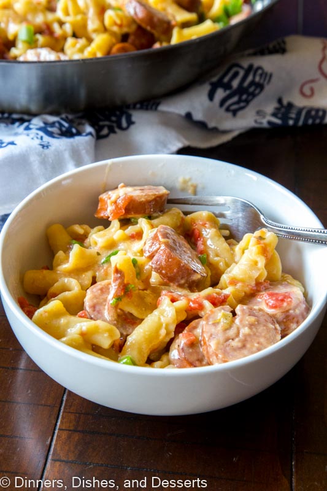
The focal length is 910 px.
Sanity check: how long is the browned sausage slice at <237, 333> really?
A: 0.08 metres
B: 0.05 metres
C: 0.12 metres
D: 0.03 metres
D: 0.03 metres

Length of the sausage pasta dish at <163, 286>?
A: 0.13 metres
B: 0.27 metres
A: 0.13 metres

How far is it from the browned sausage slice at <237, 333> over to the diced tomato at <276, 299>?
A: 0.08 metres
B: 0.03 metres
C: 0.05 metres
B: 0.03 metres

